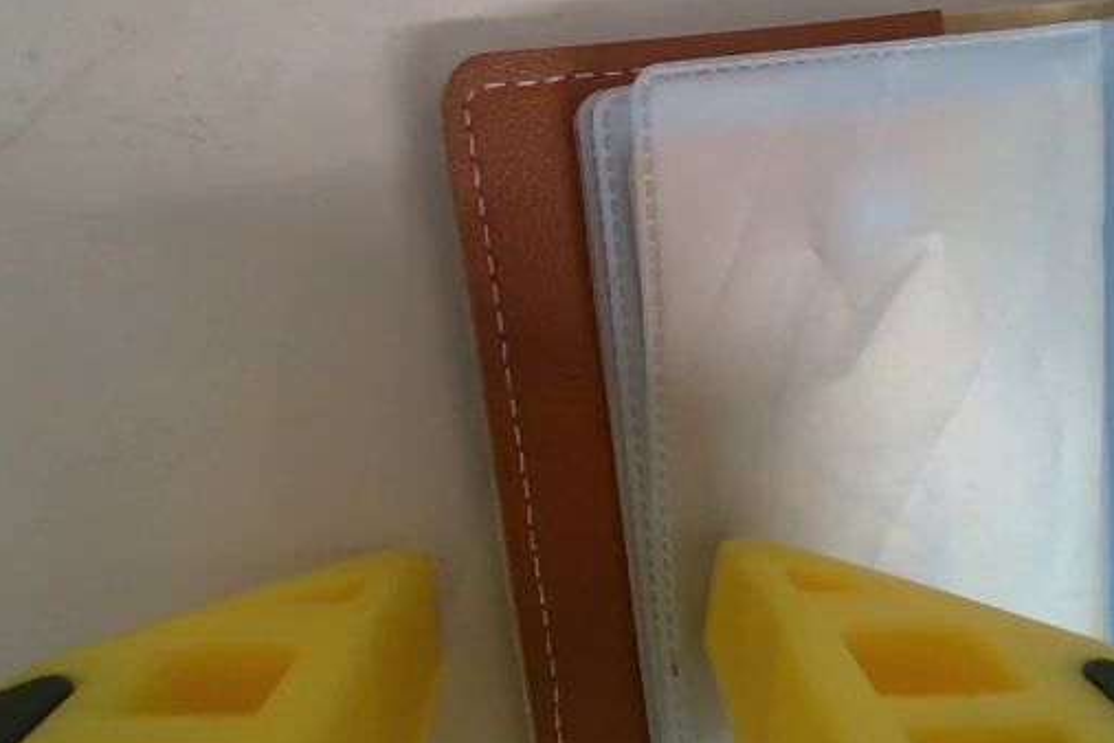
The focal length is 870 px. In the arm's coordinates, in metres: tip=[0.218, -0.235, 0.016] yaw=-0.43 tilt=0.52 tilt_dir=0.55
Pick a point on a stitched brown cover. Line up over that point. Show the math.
Stitched brown cover: at (510, 104)
Spot straight below the gripper: (573, 579)
Gap right in the image ≈ -0.007 m
Gap up in the image ≈ 0.051 m
Image right, in the arm's axes = (cos(yaw), sin(yaw)) = (cos(-0.43), sin(-0.43)) = (0.909, -0.417)
Image up, in the arm's axes = (-sin(yaw), cos(yaw)) = (0.417, 0.909)
Move = gap right × image right + gap up × image up = -0.007 × (0.909, -0.417) + 0.051 × (0.417, 0.909) = (0.015, 0.049) m
New position = tip + move = (0.218, -0.235) + (0.015, 0.049) = (0.233, -0.186) m
Length of the move = √(0.015² + 0.049²) = 0.051 m
Lined up before the move (within 0.02 m)? 0.051 ≥ 0.02, so no
